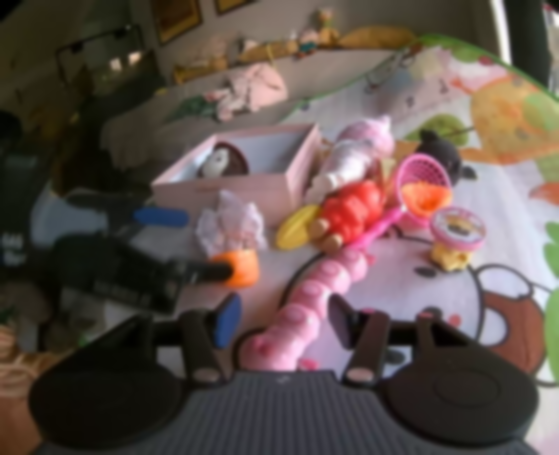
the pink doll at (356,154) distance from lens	10.9 inches.
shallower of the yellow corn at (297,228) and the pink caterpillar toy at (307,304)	The pink caterpillar toy.
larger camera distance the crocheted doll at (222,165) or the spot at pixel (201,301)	The crocheted doll at (222,165).
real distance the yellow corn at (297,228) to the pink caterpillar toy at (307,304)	3.9 inches.
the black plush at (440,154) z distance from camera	10.2 inches.
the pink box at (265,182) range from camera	10.9 inches.
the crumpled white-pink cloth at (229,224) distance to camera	9.7 inches.
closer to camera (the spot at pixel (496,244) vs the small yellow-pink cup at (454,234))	The small yellow-pink cup at (454,234).
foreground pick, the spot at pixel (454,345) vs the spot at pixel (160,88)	The spot at pixel (454,345).
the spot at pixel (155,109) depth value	72.5 inches.
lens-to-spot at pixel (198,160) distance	15.9 inches.
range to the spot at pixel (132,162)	65.3 inches.
